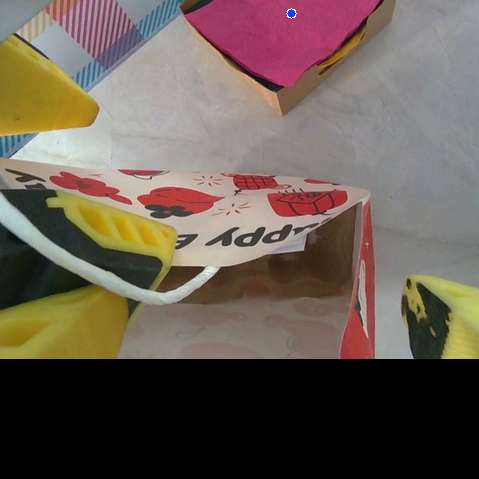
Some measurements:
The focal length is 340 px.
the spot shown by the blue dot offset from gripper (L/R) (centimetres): right by 4.2
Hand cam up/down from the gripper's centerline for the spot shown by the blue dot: up
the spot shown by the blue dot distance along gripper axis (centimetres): 41.5
